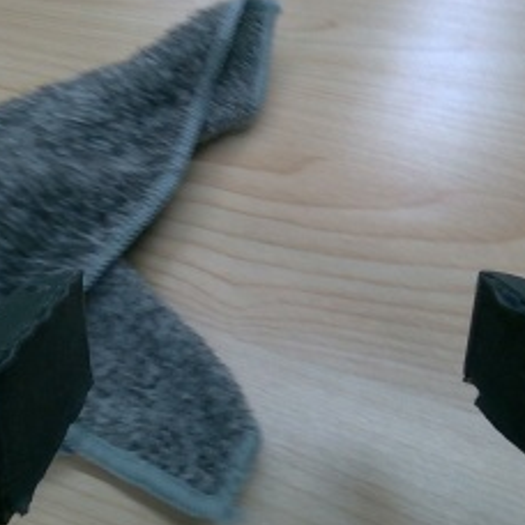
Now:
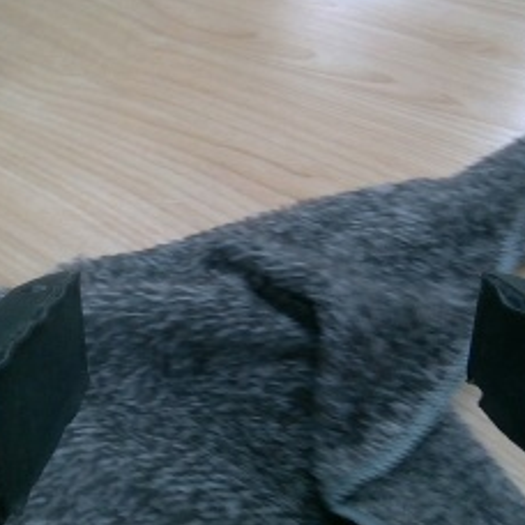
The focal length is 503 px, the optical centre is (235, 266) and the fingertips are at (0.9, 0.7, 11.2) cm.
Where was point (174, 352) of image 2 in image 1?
out of view
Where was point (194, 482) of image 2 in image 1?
out of view
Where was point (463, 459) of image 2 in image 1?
[134, 312]
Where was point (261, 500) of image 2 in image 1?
out of view
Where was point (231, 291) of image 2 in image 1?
out of view
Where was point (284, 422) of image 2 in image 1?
out of view
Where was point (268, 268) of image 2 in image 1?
out of view
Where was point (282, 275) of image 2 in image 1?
out of view
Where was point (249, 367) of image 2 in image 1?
out of view
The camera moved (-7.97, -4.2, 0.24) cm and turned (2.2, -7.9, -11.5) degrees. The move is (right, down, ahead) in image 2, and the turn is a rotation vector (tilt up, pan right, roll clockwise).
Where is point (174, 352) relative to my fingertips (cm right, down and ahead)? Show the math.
Same point in image 1: out of view, so can't triangulate
Estimated depth ≈ 15.4 cm
Right of the camera = (x - centre x) * depth / focal length = (174 - 235) * 15.4 / 503 = -1.9 cm
Down from the camera = (y - centre y) * depth / focal length = (352 - 266) * 15.4 / 503 = 2.6 cm
From the fingertips = (right, down, depth) - fingertips = (-1.9, 2.6, 15.4) - (0.9, 0.7, 11.2) = (-2.8, 1.9, 4.2) cm
Would the fingertips close on that exact spot? no
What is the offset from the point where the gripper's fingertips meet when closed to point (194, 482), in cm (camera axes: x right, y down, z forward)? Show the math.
Same point in image 1: out of view, so can't triangulate
Estimated depth ≈ 14.0 cm
Right of the camera = (x - centre x) * depth / focal length = (194 - 235) * 14.0 / 503 = -1.1 cm
Down from the camera = (y - centre y) * depth / focal length = (482 - 266) * 14.0 / 503 = 6.0 cm
From the fingertips = (right, down, depth) - fingertips = (-1.1, 6.0, 14.0) - (0.9, 0.7, 11.2) = (-2.0, 5.3, 2.8) cm
Would the fingertips close on that exact spot? no
